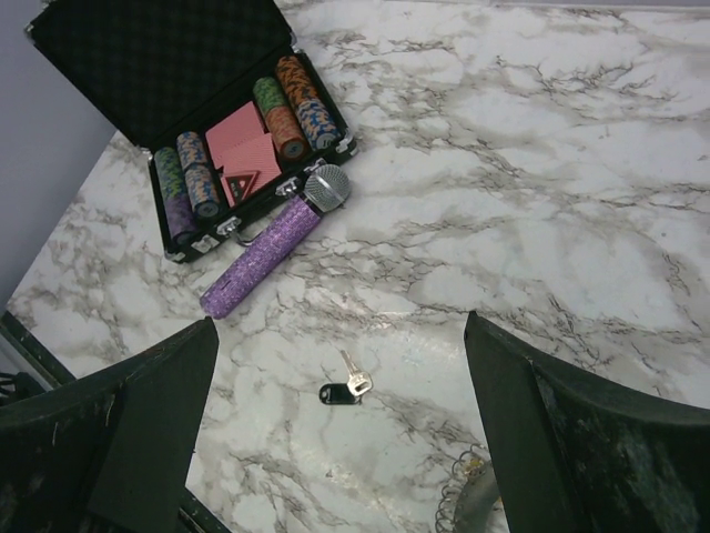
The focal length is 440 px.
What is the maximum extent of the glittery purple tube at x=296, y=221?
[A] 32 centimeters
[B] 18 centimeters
B

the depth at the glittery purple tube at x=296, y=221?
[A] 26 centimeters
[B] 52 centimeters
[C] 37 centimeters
B

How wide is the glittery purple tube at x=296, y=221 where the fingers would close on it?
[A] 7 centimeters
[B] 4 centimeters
B

